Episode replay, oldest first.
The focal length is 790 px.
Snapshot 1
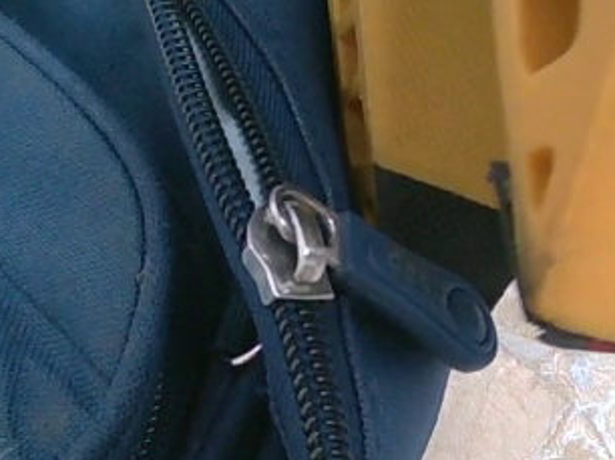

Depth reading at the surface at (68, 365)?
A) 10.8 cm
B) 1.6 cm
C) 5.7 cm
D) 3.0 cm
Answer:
A) 10.8 cm
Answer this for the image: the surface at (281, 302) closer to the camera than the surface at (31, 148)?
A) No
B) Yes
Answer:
B) Yes
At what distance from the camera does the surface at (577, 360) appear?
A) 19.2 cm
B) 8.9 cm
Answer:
A) 19.2 cm
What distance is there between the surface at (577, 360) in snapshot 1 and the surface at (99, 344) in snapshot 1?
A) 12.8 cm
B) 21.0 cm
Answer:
A) 12.8 cm
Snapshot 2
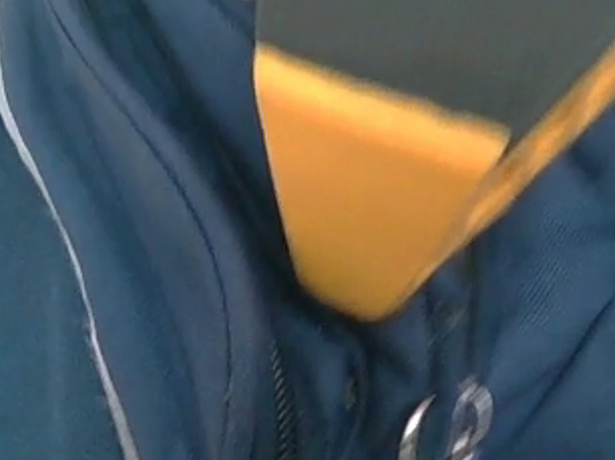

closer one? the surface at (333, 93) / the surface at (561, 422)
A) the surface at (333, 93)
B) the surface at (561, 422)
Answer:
A) the surface at (333, 93)
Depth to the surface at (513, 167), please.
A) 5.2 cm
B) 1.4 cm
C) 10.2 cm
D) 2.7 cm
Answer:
C) 10.2 cm
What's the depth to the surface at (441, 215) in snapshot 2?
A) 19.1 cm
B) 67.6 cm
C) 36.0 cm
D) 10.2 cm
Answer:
D) 10.2 cm
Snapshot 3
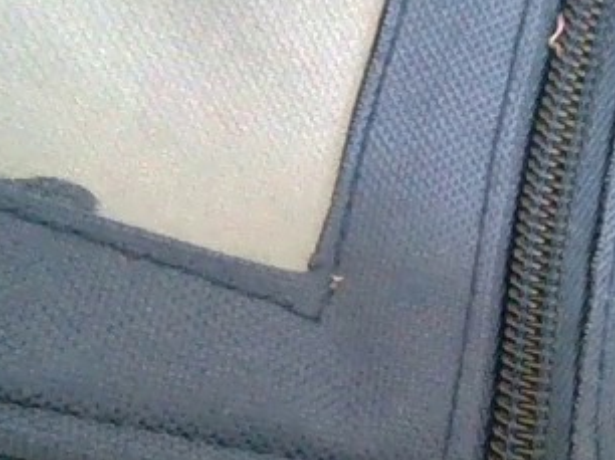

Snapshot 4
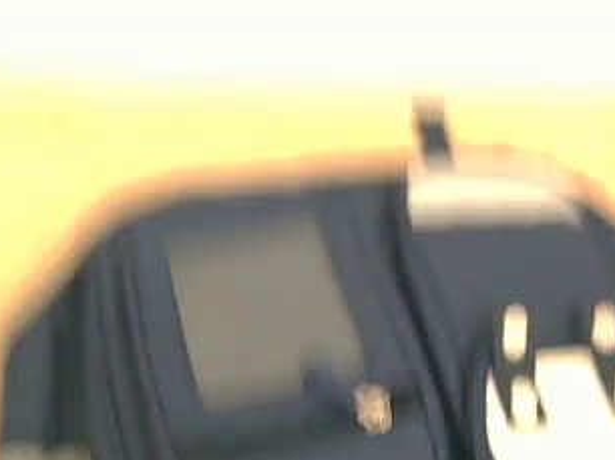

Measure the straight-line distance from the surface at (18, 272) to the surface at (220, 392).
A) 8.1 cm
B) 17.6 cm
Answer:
B) 17.6 cm
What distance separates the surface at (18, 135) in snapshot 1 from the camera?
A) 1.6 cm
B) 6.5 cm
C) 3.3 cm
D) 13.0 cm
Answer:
D) 13.0 cm
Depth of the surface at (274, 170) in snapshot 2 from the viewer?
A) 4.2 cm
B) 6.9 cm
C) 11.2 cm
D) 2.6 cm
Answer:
C) 11.2 cm
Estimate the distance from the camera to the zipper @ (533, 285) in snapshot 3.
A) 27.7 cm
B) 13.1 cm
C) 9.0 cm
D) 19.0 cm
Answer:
C) 9.0 cm
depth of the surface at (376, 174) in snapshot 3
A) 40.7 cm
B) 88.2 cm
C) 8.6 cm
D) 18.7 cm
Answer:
C) 8.6 cm
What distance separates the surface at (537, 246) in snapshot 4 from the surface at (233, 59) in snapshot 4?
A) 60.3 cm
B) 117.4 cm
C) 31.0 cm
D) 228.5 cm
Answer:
C) 31.0 cm
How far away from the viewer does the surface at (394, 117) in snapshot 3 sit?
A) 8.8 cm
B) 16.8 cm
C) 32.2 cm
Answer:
A) 8.8 cm
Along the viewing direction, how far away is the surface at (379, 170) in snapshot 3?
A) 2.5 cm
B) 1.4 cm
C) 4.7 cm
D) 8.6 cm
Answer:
D) 8.6 cm
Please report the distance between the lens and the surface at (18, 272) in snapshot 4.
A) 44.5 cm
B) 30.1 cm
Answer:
A) 44.5 cm
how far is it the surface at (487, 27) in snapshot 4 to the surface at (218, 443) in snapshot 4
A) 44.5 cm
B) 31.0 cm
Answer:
A) 44.5 cm
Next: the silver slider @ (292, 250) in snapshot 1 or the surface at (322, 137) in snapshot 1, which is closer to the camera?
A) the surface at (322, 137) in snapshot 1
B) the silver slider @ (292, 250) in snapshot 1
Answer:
B) the silver slider @ (292, 250) in snapshot 1
